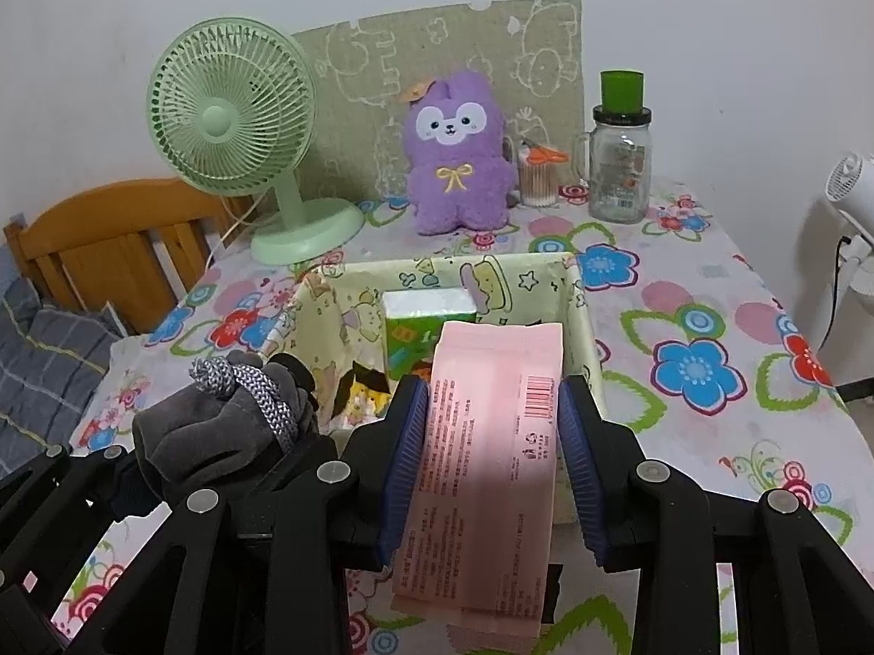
**Find the distance between the pink packet at <469, 563> and the camera. A rough figure will do. Say it as you would aloud.**
ninety-six millimetres

**How far should the jaws open to grab the purple plush toy at <461, 179>? A rough figure will do. Say it as you would aloud.**
one hundred twenty millimetres

